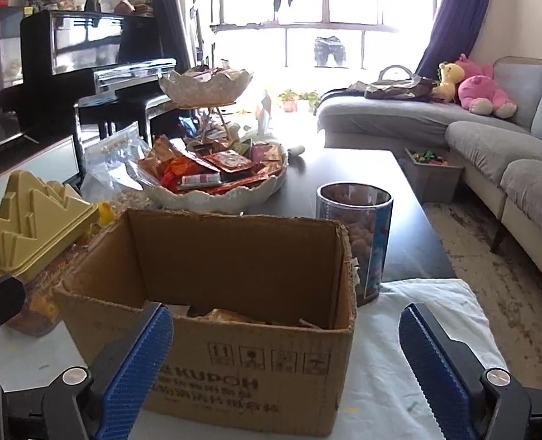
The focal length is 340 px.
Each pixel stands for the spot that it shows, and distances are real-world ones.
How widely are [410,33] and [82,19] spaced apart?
121.04 inches

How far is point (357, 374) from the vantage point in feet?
1.087

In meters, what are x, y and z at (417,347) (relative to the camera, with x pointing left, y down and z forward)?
(-0.047, 0.041, 0.098)

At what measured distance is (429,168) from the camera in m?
1.554

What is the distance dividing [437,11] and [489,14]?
0.492 meters

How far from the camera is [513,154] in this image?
1085 millimetres

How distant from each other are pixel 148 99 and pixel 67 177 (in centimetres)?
75.0

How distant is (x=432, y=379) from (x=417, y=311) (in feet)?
0.082

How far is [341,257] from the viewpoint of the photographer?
1.003 feet

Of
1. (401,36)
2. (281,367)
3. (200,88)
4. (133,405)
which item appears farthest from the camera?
(401,36)

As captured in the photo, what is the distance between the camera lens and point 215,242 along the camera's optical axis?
35.1 cm

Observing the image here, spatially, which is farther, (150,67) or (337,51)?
(337,51)

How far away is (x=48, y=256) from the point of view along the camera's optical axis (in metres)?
0.370

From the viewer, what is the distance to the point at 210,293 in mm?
384

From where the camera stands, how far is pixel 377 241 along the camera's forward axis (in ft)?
1.300

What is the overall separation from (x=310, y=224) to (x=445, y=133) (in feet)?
5.532

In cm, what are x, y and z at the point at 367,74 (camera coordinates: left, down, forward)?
(-115.7, -176.0, 379.3)

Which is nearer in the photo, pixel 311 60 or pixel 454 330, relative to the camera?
pixel 454 330

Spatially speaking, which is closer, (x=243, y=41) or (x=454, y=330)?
(x=454, y=330)

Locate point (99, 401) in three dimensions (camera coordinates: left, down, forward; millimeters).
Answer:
(42, 44, 68)

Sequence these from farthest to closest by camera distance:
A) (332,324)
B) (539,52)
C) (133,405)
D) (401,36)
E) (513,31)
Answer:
(401,36) → (513,31) → (539,52) → (332,324) → (133,405)

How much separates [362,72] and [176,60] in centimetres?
235.1

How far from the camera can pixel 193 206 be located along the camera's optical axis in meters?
0.516
